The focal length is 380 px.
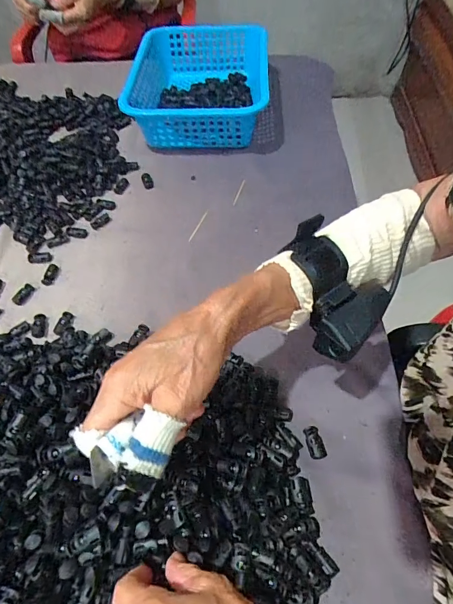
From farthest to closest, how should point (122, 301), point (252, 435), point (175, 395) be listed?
point (122, 301)
point (252, 435)
point (175, 395)

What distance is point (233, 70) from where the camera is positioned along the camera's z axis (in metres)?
0.728

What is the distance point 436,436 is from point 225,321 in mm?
213

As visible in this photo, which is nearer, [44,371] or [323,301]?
[323,301]

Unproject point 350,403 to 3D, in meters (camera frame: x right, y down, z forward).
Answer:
(0.120, 0.098, 0.367)

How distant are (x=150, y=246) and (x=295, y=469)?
32.6 centimetres

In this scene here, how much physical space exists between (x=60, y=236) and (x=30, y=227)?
0.048m

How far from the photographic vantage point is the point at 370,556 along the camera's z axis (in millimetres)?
299

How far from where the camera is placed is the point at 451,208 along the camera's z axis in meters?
0.274

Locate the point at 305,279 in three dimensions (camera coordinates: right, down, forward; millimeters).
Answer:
(57, -16, 276)

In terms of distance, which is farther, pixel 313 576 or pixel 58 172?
pixel 58 172

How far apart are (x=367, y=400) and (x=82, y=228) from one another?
0.414 metres

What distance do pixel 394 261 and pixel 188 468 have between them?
24.4 centimetres

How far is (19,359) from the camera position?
0.386 metres

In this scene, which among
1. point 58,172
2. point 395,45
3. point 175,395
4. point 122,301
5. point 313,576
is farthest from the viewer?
point 395,45

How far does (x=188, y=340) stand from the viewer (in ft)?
0.761

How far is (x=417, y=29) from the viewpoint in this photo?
4.795 ft

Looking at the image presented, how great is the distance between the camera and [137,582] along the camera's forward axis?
0.232 metres

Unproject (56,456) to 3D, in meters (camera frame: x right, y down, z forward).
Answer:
(-0.139, 0.126, 0.310)

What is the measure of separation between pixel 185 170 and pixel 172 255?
165mm

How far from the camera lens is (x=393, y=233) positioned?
0.307 metres

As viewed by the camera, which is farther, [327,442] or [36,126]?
[36,126]

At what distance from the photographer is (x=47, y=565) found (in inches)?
11.00
